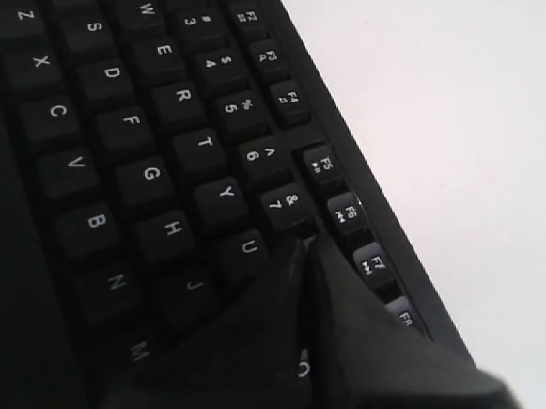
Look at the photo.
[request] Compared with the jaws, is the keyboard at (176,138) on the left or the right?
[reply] left
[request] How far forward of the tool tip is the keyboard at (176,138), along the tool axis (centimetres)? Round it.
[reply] approx. 4 centimetres
